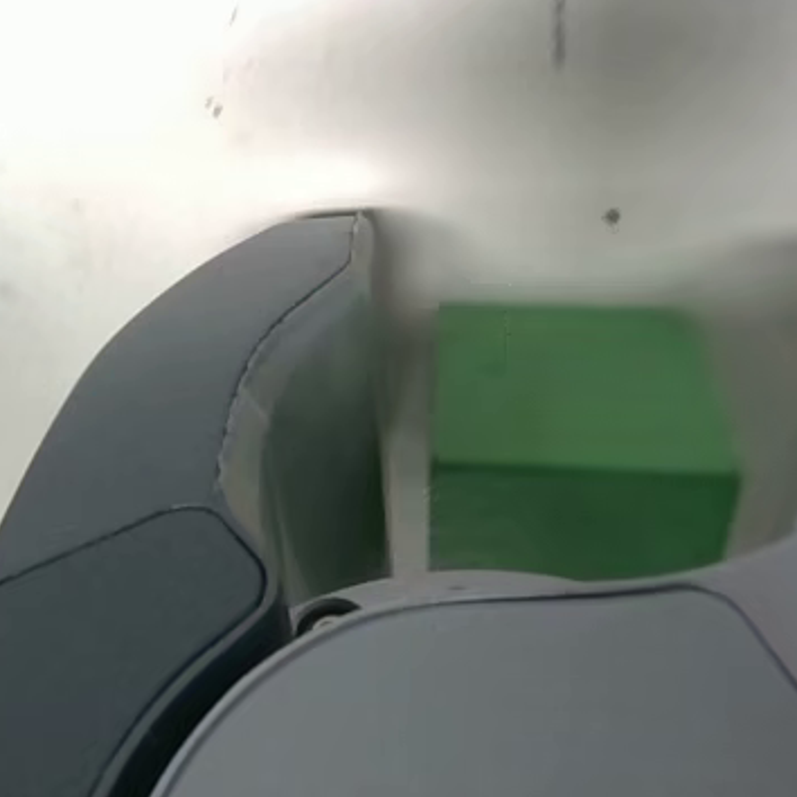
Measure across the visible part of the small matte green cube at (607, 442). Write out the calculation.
Real size: about 4.0 cm
Opposite edges: (432, 438), (733, 446)
Size in pixels = sqrt((733 - 432)^2 + (446 - 438)^2) = 301 px
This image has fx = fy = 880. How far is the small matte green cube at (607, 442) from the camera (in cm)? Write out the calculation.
Distance from the camera = focal length * real size / size in pixels = 880 * 4.0 / 301 = 11.7 cm
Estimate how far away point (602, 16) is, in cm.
12.1
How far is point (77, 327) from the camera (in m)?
0.159
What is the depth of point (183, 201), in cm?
14.3
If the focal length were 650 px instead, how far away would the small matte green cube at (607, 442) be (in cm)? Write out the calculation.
Distance from the camera = focal length * real size / size in pixels = 650 * 4.0 / 301 = 8.6 cm
